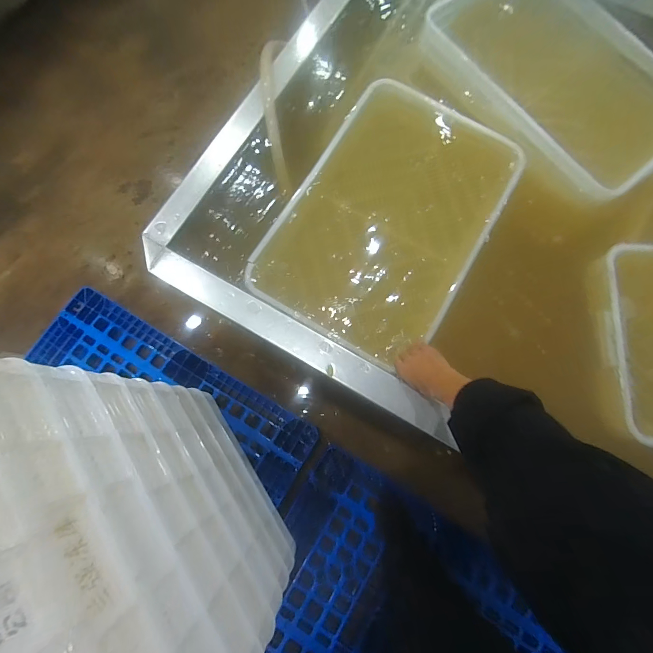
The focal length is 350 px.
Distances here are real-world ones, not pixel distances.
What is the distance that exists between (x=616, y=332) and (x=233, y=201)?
0.838m

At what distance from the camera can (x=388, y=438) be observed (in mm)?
1294

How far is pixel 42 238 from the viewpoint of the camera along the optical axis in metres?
1.624

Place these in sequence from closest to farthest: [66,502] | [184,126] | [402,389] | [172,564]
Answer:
[66,502], [172,564], [402,389], [184,126]

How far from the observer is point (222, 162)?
79.5 centimetres

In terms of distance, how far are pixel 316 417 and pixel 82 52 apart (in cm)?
236.2

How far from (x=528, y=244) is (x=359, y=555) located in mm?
987

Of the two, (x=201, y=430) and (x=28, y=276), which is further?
(x=28, y=276)

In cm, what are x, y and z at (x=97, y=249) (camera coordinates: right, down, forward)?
(-105.6, -35.3, 163.8)

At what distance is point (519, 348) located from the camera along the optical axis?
2.297 ft

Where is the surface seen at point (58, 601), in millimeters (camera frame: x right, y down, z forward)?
(-264, 272, 342)

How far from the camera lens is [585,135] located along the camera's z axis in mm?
987

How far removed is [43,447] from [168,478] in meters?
0.247

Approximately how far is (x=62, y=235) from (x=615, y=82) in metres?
2.109

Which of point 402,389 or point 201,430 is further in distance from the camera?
point 201,430

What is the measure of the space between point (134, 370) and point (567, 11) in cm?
169.6

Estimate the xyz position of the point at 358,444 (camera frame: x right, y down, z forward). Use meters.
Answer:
(0.129, 0.467, 1.359)

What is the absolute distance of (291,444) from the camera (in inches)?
45.48

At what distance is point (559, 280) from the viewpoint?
2.388 feet

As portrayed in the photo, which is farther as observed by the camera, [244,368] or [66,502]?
[244,368]

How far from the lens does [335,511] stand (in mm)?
1091

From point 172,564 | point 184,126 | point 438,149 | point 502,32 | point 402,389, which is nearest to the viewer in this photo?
point 172,564

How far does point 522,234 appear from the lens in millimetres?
754
